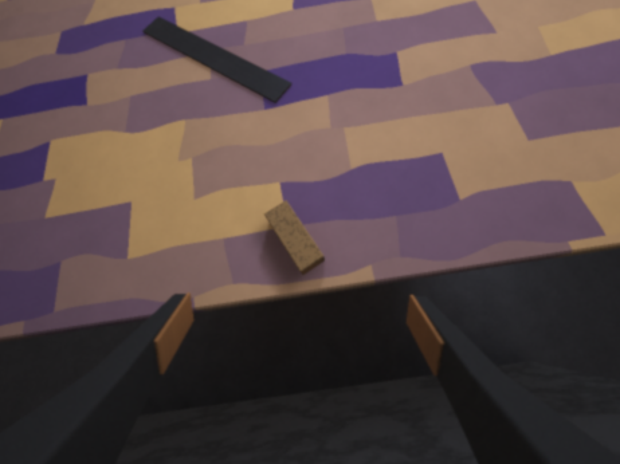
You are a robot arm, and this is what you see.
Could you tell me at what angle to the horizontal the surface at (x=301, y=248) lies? 0 degrees
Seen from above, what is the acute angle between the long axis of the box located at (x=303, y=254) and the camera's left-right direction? 57 degrees
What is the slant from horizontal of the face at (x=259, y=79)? 0 degrees
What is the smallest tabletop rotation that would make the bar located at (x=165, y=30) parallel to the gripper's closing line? 35 degrees
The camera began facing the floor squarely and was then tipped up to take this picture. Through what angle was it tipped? 17 degrees
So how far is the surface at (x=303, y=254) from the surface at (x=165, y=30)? 14 inches
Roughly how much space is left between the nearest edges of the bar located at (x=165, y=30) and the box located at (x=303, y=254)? 5 inches
